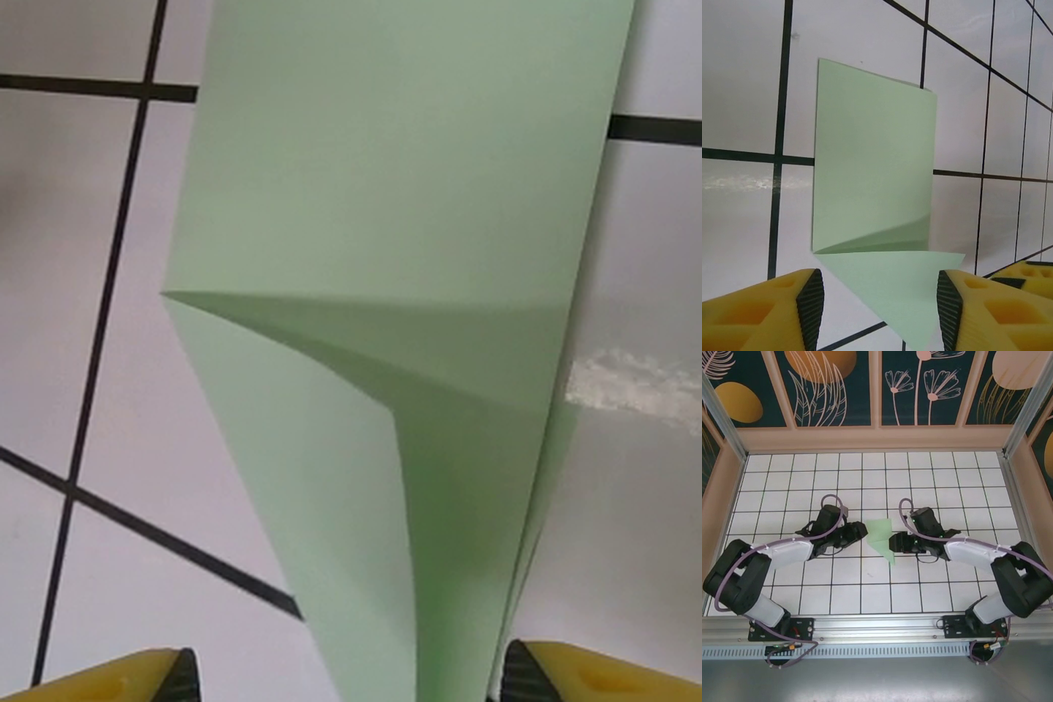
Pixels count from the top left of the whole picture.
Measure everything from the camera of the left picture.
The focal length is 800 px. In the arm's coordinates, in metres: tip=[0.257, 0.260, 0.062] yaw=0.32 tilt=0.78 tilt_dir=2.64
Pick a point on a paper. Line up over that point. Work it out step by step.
Paper: pixel (396, 164)
Where the gripper would land: (521, 612)
Gap right in the image ≈ -0.020 m
Gap up in the image ≈ 0.082 m
Image right, in the arm's axes = (cos(yaw), sin(yaw)) = (cos(0.32), sin(0.32)) = (0.949, 0.315)
Image up, in the arm's axes = (-sin(yaw), cos(yaw)) = (-0.315, 0.949)
Move = gap right × image right + gap up × image up = -0.020 × (0.949, 0.315) + 0.082 × (-0.315, 0.949) = (-0.045, 0.072) m
New position = tip + move = (0.257, 0.260) + (-0.045, 0.072) = (0.212, 0.332) m
Length of the move = √((-0.045)² + 0.072²) = 0.085 m
Lined up to begin with (within 0.02 m)? 0.085 ≥ 0.02, so no
